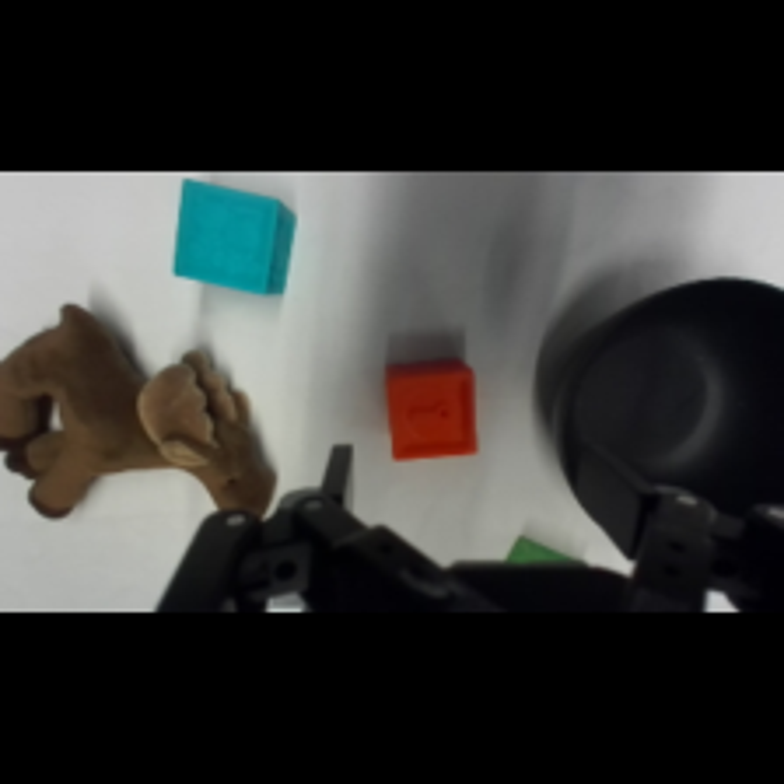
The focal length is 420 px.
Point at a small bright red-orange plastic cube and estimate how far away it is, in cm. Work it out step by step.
Pixel: (432, 404)
Endpoints: (429, 366), (436, 457)
Size in pixels = sqrt((436 - 429)^2 + (457 - 366)^2) = 91 px
Physical size: about 6.0 cm
Distance from the camera = focal length * physical size / size in pixels = 420 * 6.0 / 91 = 27.7 cm
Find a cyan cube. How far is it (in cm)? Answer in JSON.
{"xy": [225, 239], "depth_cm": 25.8}
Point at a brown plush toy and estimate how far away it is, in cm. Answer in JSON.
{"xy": [117, 421], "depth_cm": 28.8}
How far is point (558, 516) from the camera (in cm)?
34.7
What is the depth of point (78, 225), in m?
0.297
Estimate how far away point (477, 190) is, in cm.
29.2
